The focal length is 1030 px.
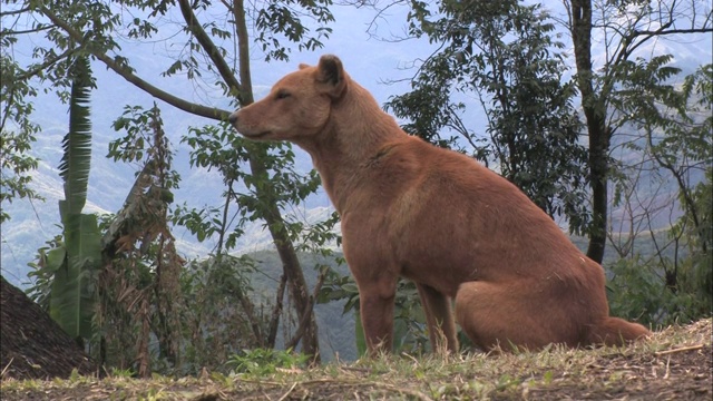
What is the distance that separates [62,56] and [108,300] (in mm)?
5021

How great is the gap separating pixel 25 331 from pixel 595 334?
5095 millimetres

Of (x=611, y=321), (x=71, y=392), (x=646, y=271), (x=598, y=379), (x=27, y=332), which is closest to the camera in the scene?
(x=598, y=379)

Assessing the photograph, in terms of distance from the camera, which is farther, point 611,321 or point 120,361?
point 120,361

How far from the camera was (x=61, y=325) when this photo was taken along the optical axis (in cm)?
1012

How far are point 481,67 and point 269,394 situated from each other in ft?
32.4

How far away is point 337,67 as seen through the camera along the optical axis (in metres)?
6.59

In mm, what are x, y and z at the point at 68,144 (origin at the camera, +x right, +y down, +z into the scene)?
(-3162, -618, 11273)

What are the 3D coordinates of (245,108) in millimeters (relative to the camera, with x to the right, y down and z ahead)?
(-732, -607, 6781)

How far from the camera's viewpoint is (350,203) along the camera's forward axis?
20.8 ft

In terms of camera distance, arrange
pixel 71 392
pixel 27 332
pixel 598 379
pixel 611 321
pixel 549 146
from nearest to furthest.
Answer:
pixel 598 379, pixel 71 392, pixel 611 321, pixel 27 332, pixel 549 146

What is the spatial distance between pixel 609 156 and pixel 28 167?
940 cm

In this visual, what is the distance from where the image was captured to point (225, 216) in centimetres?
1098

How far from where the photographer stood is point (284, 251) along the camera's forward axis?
11.9 meters

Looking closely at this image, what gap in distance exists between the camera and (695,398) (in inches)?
140

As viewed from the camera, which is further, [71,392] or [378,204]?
[378,204]

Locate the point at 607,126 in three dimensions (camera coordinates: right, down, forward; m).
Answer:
(3.32, -0.98, 13.56)

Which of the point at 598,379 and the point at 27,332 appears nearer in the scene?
the point at 598,379

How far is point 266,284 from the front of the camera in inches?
709

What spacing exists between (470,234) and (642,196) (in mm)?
9428

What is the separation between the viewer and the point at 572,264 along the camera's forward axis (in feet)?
19.0

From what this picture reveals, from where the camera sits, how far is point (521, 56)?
13172 millimetres

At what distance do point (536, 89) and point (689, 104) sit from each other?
3.69 m
